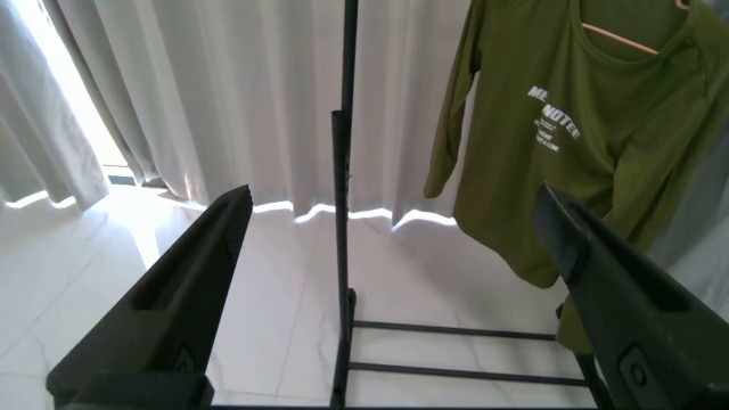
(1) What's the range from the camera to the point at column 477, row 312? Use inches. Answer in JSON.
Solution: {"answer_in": 48.6}
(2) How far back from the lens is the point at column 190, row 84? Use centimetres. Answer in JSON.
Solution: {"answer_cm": 131.4}
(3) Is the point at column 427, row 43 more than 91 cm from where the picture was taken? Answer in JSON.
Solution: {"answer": true}
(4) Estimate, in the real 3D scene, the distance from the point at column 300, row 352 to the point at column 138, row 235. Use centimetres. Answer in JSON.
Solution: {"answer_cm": 84.9}
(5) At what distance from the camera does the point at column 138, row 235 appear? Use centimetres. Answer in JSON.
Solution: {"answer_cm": 146.4}
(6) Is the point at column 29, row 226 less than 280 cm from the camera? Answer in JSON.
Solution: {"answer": true}
